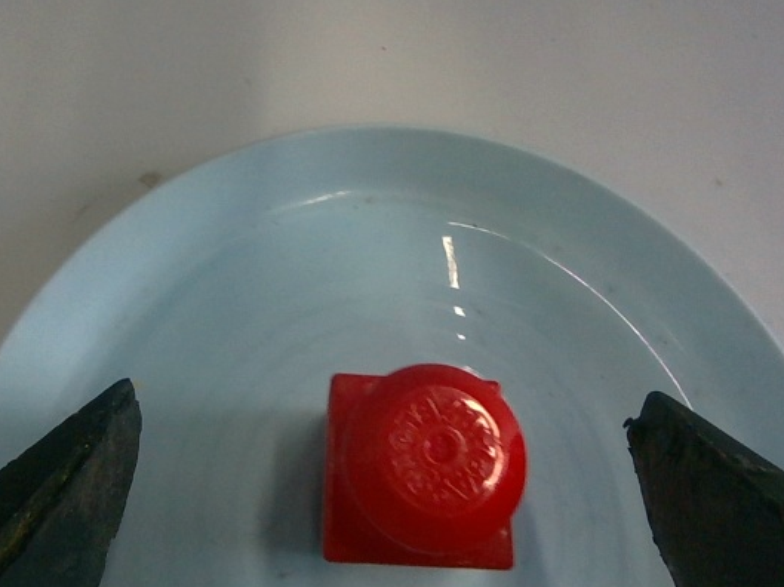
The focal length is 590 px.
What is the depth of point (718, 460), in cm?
8.1
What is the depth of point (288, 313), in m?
0.148
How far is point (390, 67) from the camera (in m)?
0.191
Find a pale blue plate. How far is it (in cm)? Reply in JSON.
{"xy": [221, 288], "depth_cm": 15.0}
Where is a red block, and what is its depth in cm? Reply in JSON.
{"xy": [427, 466], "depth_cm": 8.2}
